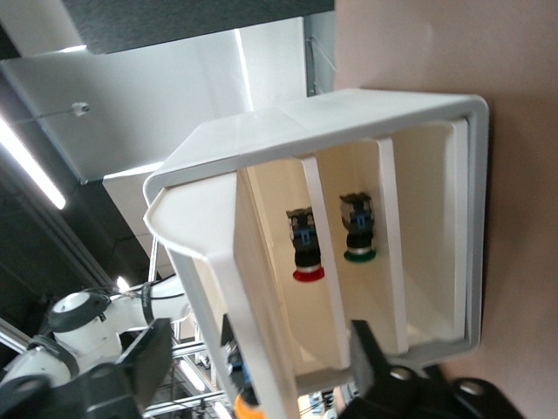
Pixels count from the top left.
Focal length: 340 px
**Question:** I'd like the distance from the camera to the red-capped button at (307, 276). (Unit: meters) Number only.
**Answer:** 0.376

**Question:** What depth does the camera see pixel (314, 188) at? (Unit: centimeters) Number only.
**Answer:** 29.4

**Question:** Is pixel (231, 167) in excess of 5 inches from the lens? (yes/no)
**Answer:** Yes.

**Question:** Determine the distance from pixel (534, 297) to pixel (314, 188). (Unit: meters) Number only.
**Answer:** 0.204

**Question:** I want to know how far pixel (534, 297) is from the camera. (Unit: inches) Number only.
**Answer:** 11.0

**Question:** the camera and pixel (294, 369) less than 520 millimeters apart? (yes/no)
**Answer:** Yes.

